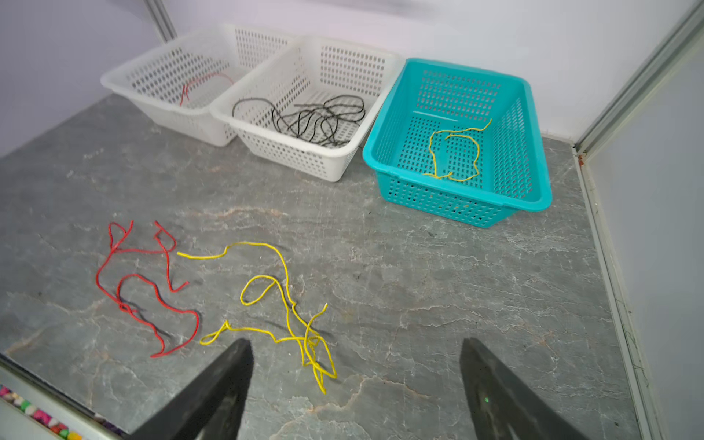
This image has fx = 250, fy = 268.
In this image, the depth of the teal basket seen at 441,96 is roughly 570 mm.
The width across the teal basket seen at 441,96 works out to 261 mm.
The segment joining the teal basket seen at 441,96 and the back-edge white basket seen at 321,69 has a length of 301 mm.
